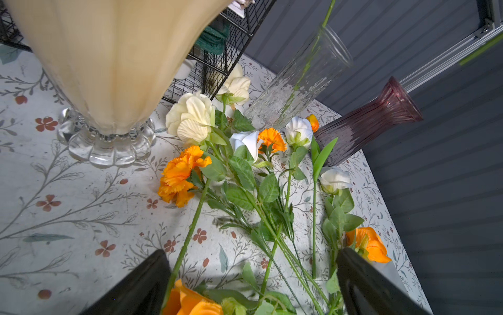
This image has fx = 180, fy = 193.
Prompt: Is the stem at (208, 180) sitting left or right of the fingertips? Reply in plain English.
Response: With respect to the fingers, the stem at (208, 180) is located on the left.

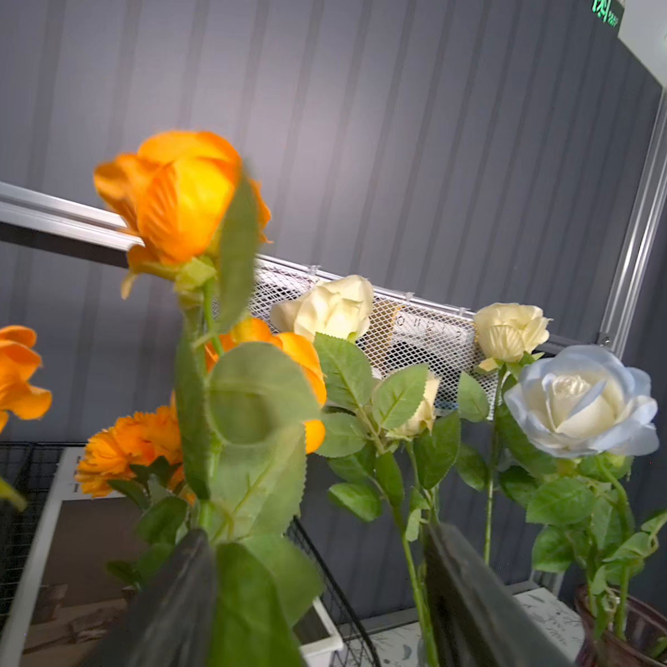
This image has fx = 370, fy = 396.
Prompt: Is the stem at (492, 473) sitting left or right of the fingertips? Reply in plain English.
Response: With respect to the fingers, the stem at (492, 473) is located on the right.

